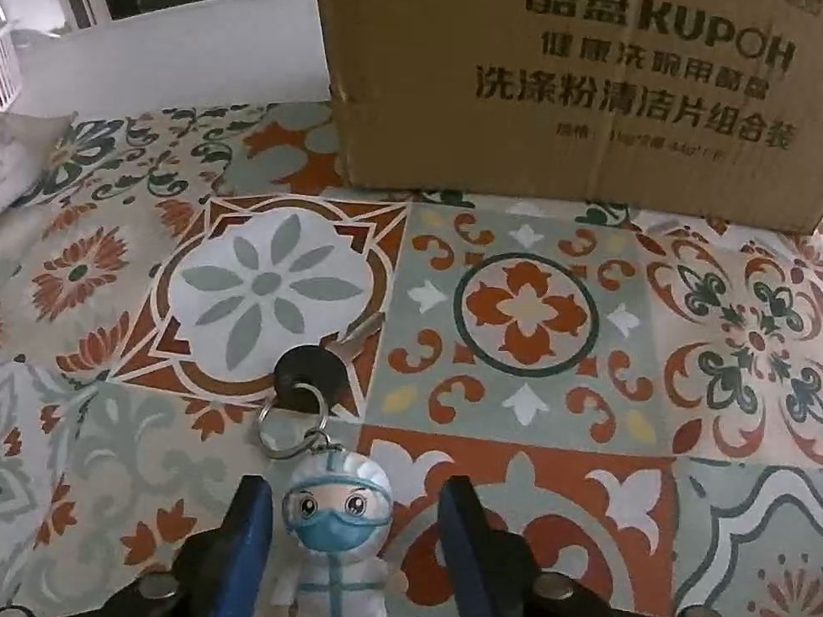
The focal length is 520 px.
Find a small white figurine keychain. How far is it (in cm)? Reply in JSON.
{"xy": [340, 566], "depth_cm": 10.7}
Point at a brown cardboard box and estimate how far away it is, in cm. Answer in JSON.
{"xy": [597, 15], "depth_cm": 12.5}
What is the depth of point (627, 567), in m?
0.115
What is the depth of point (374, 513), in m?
0.111
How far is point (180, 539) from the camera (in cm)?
13.3
